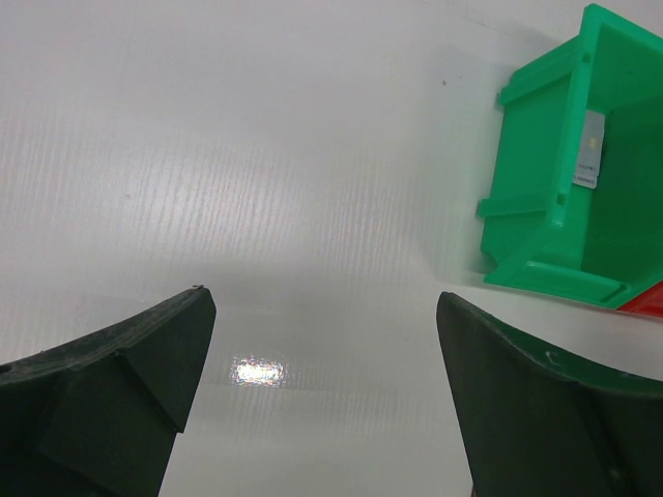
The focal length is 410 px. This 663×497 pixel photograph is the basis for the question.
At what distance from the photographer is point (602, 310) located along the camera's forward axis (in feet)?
1.15

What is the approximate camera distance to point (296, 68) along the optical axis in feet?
0.90

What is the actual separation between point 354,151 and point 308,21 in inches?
3.69

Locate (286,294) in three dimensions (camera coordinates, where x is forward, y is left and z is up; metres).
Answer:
(0.273, 0.033, -0.028)

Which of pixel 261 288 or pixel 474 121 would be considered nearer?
pixel 261 288

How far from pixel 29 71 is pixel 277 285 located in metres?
0.19

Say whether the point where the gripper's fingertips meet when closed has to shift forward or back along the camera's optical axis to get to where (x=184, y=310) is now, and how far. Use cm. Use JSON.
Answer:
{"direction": "back", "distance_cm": 2.8}

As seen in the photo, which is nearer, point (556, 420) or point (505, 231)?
point (556, 420)

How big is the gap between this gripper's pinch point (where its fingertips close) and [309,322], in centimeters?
13.2

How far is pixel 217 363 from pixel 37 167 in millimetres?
157

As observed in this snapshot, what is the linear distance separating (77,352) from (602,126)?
0.39 metres

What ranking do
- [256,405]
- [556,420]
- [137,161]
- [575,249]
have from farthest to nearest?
[575,249] → [256,405] → [137,161] → [556,420]

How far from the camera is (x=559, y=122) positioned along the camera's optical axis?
0.814 feet

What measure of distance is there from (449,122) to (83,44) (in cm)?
24.6

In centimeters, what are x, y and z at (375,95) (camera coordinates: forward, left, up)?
(28.9, -2.8, 11.2)

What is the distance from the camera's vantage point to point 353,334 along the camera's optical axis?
0.939 ft

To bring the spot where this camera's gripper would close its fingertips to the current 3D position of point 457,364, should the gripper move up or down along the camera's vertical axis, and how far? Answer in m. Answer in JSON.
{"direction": "down", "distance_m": 0.018}

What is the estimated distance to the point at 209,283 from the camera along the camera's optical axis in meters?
0.26

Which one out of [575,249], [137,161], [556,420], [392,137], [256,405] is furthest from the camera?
[575,249]

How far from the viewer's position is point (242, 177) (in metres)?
0.26

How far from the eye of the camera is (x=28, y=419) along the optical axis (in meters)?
0.06

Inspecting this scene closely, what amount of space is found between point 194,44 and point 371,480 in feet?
1.05

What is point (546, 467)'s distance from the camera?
2.79 inches

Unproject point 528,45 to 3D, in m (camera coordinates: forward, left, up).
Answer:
(0.324, -0.156, 0.168)

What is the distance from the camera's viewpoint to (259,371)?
268mm

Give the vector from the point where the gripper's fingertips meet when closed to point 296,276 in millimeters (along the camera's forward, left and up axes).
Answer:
(125, 22, 0)

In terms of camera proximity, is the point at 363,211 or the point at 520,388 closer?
the point at 520,388
